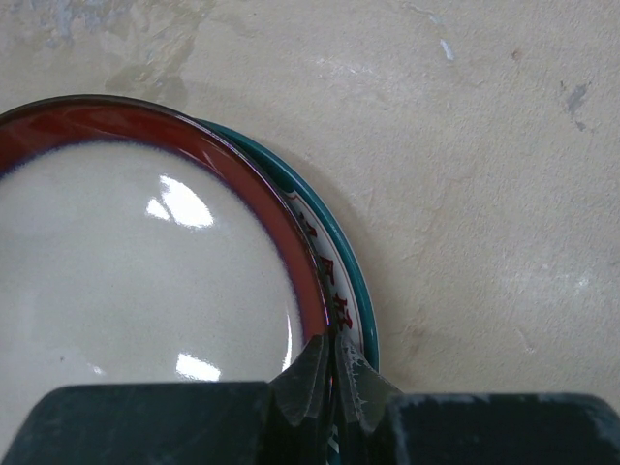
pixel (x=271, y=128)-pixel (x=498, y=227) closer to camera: Pixel (x=498, y=227).
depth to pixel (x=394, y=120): 6.9 in.
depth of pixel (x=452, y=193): 6.5 in.
